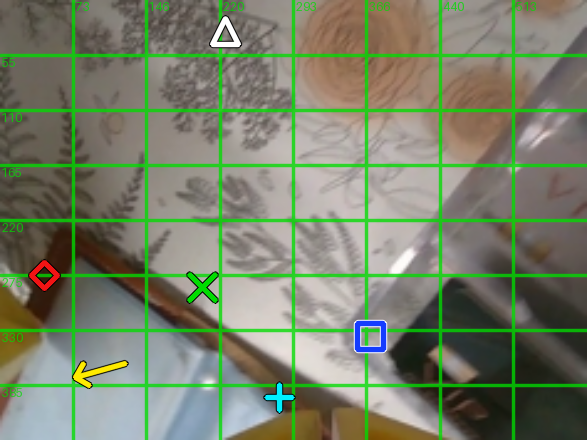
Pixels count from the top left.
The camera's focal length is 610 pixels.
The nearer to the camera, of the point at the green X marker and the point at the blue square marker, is the point at the blue square marker.
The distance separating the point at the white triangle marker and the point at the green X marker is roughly 3.3 in.
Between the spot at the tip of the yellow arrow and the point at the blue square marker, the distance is 4.3 in.
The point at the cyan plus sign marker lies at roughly 7.5 in from the camera.
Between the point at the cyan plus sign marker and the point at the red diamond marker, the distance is 3.9 in.
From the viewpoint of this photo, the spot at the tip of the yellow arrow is 8.5 in away.
